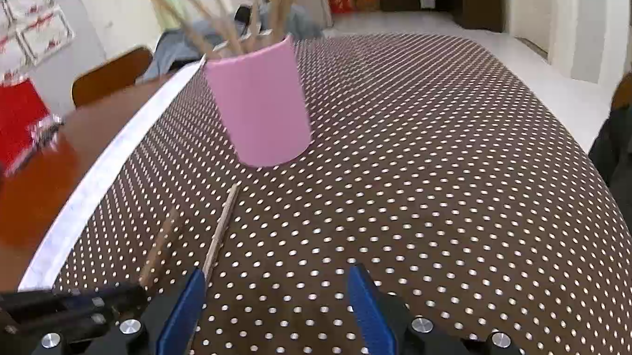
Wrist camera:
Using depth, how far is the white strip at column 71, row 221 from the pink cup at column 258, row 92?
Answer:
That's roughly 28 centimeters.
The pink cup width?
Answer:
That'd be about 7 centimeters.
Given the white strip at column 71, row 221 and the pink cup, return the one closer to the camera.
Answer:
I'd say the pink cup.
